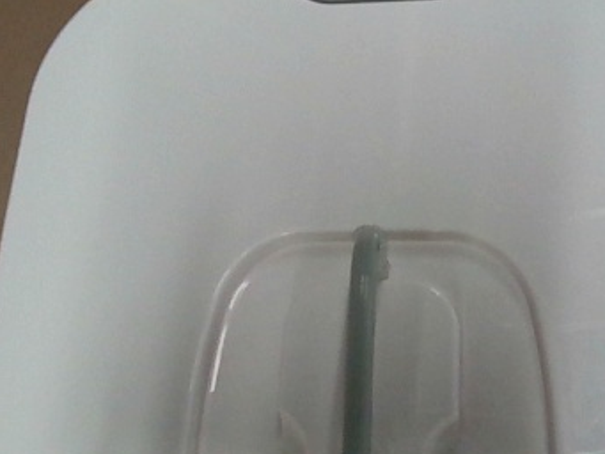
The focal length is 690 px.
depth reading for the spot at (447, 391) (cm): 18.0
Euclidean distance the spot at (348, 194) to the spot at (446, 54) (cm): 4.8
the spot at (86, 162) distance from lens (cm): 20.5
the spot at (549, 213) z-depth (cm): 17.9
